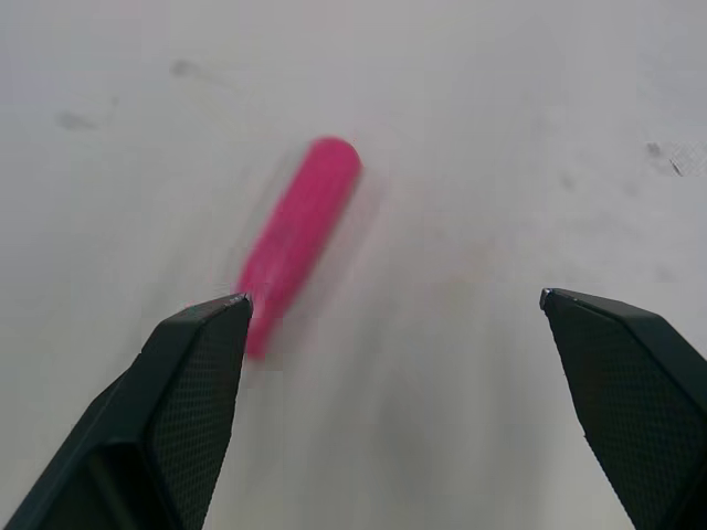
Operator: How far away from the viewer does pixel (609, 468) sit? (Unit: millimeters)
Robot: 76
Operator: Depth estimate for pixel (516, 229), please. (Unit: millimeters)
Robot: 165
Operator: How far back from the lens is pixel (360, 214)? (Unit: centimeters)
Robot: 16.8
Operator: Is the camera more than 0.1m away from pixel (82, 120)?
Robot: yep
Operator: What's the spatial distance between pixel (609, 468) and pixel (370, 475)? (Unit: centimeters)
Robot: 6.9
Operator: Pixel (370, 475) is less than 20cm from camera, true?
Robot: yep
